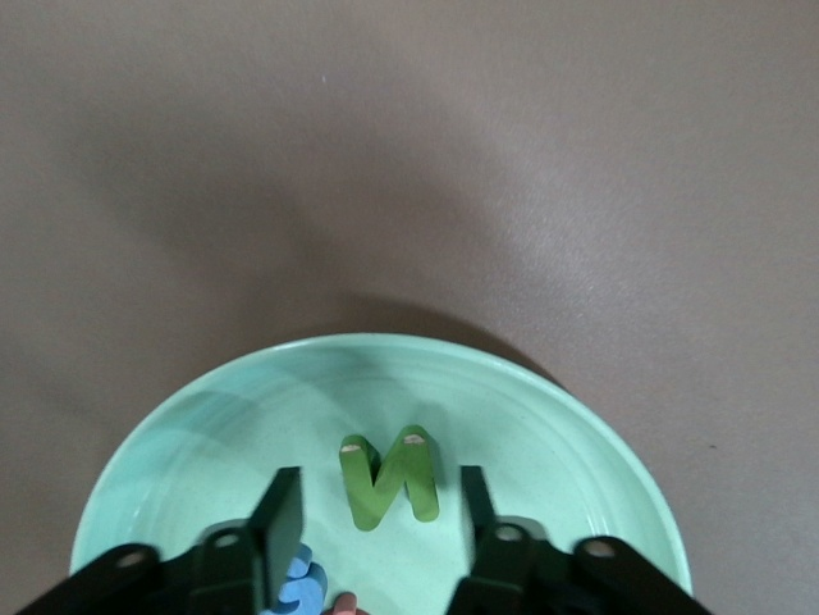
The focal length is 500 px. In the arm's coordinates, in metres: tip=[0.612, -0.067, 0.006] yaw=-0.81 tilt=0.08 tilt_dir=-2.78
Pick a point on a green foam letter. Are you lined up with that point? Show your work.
Green foam letter: at (374, 483)
Where the gripper would land: (379, 489)
Error right in the picture ~ -0.001 m
Error up in the picture ~ 0.001 m
Picture right, in the arm's axes = (cos(yaw), sin(yaw)) = (cos(-0.81), sin(-0.81)) = (0.689, -0.724)
Picture up, in the arm's axes = (-sin(yaw), cos(yaw)) = (0.724, 0.689)
Move = error right * picture right + error up * picture up = -0.001 * (0.689, -0.724) + 0.001 * (0.724, 0.689) = (0.000, 0.001) m
Goal = tip + move = (0.612, -0.067) + (0.000, 0.001) = (0.612, -0.066) m
Distance to move = sqrt(0.000**2 + 0.001**2) = 0.001 m
Lined up (within 0.02 m)? 0.001 < 0.02, so yes
